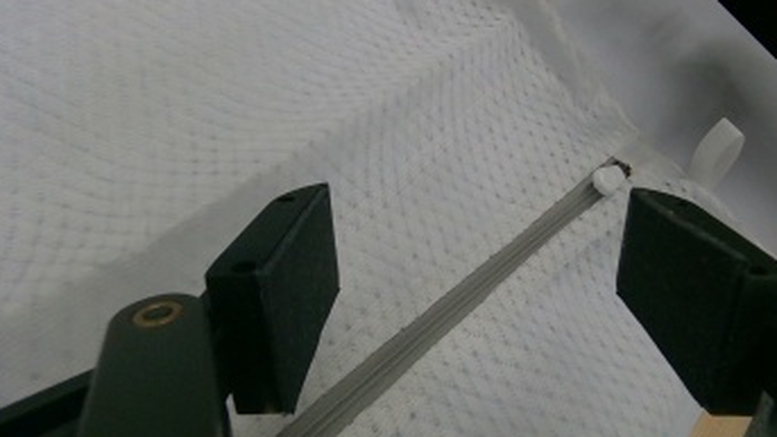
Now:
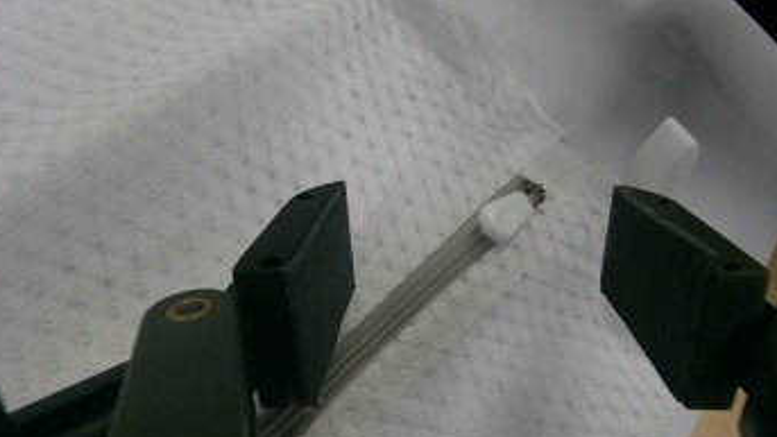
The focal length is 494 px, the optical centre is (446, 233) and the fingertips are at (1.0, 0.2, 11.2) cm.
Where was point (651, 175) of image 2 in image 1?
[707, 163]
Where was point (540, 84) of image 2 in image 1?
[623, 99]
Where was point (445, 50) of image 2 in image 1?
[560, 70]
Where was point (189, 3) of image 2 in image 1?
[396, 30]
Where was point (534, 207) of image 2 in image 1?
[625, 176]
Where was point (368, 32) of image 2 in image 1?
[512, 55]
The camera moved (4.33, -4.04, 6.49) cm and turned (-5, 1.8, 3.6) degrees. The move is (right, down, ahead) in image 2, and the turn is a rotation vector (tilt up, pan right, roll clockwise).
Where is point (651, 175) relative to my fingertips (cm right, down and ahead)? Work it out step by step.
Same point in image 1: (707, 163)
Lens distortion: small
With the camera's turn undone = (707, 163) rotated by (5, -1.8, -3.6) degrees = (686, 104)
Parallax in y = 104 - 175 = -71 px
Pixels from centre = 104 - 233 = -129 px
Depth = (focal length * move down - pixels from centre * move ahead) / parallax = (494 * (-4.04) - (-129) * 6.49) / (-71) = (-1995.76 - (-837.21)) / (-71) = -1158.55 / (-71) = 16.3 cm
Right of the camera = (x - centre x) * depth / focal length = (651 - 446) * 16.3 / 494 = 6.8 cm
Down from the camera = (y - centre y) * depth / focal length = (175 - 233) * 16.3 / 494 = -1.9 cm
Offset = (right, down, depth) - fingertips = (6.8, -1.9, 16.3) - (1.0, 0.2, 11.2) = (5.8, -2.1, 5.1) cm
Between the fingers? no
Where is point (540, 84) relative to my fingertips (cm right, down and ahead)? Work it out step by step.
Same point in image 1: (623, 99)
Lens distortion: small
With the camera's turn undone = (623, 99) rotated by (5, -1.8, -3.6) degrees = (600, 42)
Parallax in x = 600 - 540 = 60 px
Pixels from centre = 600 - 446 = 154 px
Depth = (focal length * move right - pixels from centre * move ahead) / parallax = (494 * 4.33 - 154 * 6.49) / 60 = (2139.02 - 999.46) / 60 = 1139.56 / 60 = 19.0 cm
Right of the camera = (x - centre x) * depth / focal length = (540 - 446) * 19.0 / 494 = 3.6 cm
Down from the camera = (y - centre y) * depth / focal length = (84 - 233) * 19.0 / 494 = -5.7 cm
Offset = (right, down, depth) - fingertips = (3.6, -5.7, 19.0) - (1.0, 0.2, 11.2) = (2.6, -5.9, 7.8) cm
Between the fingers? no
